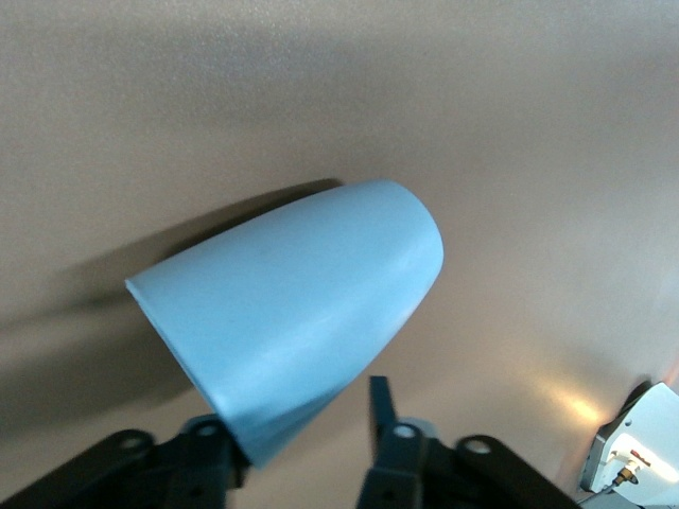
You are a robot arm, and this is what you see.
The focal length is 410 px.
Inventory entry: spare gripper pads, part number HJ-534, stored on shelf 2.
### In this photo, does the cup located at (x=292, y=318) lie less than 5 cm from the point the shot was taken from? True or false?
False

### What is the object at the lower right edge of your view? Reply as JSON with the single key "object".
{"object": "white device with a brass-coloured connector"}

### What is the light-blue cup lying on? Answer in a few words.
A plain greyish surface

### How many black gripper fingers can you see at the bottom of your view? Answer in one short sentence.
I can see two black gripper fingers.

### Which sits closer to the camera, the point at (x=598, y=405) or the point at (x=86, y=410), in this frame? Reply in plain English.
I'd say the point at (x=86, y=410).

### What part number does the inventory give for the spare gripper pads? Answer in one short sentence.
The part number for the spare gripper pads is HJ-534.

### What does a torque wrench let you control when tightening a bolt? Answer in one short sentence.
It lets you control how much torque is applied to the bolt.

